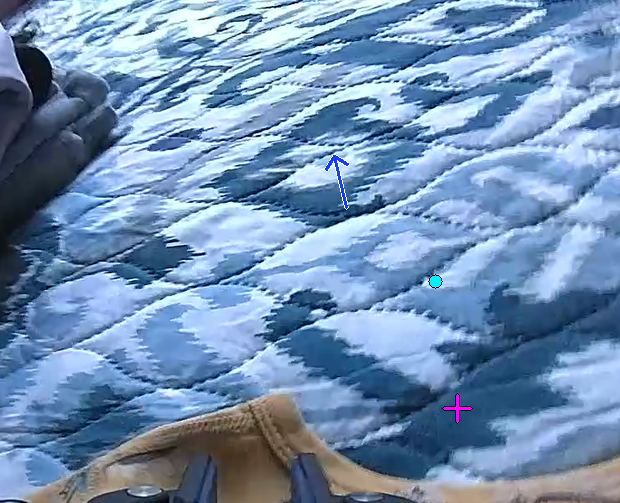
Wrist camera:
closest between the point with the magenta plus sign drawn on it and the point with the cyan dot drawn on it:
the point with the magenta plus sign drawn on it
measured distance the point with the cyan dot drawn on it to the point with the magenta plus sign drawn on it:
4.9 centimeters
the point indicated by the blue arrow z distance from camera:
26.7 centimeters
